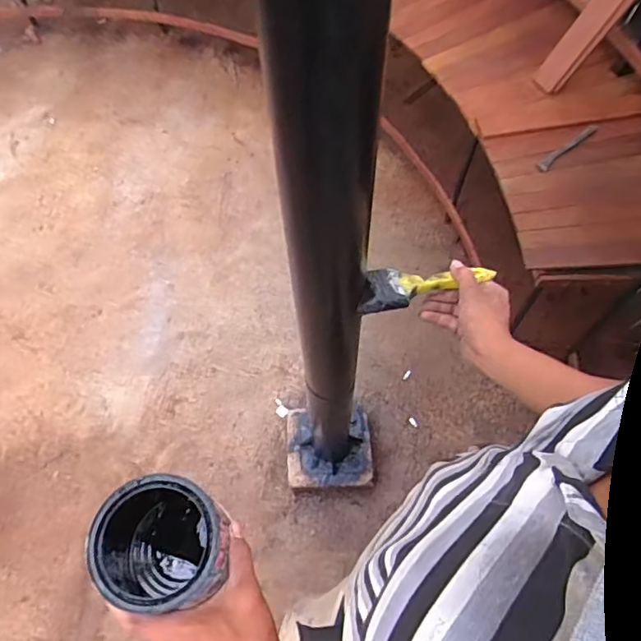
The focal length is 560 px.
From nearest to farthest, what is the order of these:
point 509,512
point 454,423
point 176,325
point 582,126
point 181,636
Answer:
point 509,512 → point 181,636 → point 582,126 → point 454,423 → point 176,325

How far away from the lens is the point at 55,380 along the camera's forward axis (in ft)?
5.366

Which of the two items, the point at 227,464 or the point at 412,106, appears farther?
the point at 412,106

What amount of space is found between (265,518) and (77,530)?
1.607ft

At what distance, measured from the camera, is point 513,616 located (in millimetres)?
206

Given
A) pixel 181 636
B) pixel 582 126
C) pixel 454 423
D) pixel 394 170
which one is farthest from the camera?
pixel 394 170

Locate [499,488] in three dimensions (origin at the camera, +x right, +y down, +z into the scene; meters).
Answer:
(0.092, 0.087, 0.289)

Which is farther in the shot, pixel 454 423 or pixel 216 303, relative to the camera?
pixel 216 303

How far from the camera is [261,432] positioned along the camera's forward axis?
1.550 metres

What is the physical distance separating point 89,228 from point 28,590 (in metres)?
1.098

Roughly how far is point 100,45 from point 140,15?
0.778 ft

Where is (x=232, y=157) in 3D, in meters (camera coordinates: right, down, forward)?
(-0.318, -0.587, 2.014)

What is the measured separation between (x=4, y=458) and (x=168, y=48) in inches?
70.42

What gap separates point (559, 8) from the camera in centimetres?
153.7

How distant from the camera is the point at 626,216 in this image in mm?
1245

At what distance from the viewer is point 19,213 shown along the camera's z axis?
6.351ft

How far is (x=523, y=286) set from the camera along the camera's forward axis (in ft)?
5.757

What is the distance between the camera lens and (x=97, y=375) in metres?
1.638

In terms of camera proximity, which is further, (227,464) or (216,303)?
(216,303)

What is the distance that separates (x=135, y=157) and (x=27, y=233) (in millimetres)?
455

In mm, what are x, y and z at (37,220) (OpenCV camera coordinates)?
(-967, -341, 1912)

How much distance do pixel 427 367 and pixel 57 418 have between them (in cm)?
106.5

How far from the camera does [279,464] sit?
1507 mm
